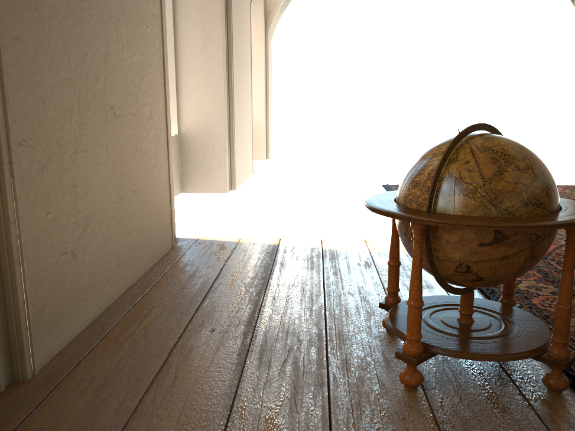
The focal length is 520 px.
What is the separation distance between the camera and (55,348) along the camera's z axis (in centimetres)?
331

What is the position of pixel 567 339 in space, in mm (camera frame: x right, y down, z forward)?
(1488, 659, 2789)

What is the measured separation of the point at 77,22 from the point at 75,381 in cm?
237

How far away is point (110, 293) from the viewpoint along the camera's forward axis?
4199 mm

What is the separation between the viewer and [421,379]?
113 inches

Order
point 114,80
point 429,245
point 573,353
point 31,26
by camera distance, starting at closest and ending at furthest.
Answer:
point 429,245
point 31,26
point 573,353
point 114,80

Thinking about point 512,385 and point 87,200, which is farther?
point 87,200

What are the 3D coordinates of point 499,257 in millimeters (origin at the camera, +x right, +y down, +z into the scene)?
(1101, 217, 2731)

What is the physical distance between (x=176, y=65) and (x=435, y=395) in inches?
336

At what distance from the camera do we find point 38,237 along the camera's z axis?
311cm

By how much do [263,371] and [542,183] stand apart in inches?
73.3

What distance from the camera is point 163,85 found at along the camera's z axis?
5.65 meters

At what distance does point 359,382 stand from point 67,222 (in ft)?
7.01

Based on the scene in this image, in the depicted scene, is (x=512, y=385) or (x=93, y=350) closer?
(x=512, y=385)

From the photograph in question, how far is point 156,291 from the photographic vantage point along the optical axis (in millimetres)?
4504

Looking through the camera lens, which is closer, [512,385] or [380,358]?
[512,385]

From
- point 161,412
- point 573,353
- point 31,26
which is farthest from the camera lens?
point 573,353

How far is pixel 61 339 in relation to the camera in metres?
3.38

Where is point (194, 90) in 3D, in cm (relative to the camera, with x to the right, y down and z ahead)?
(-176, -237, 996)

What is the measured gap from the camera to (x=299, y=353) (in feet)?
10.9

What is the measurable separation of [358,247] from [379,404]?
3.40 m

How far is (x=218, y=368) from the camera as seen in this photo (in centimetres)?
313

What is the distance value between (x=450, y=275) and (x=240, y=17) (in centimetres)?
982
